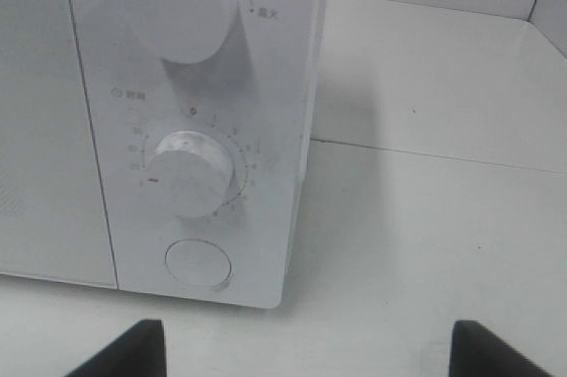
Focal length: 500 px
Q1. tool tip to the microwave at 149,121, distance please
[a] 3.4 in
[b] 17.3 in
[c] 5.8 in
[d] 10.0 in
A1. c

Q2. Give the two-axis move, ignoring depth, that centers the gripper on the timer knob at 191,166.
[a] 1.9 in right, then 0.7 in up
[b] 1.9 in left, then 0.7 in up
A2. b

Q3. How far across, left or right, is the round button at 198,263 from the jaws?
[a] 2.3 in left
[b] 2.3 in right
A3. a

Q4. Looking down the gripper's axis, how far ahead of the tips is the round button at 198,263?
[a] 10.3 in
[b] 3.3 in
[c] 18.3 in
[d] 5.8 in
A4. d

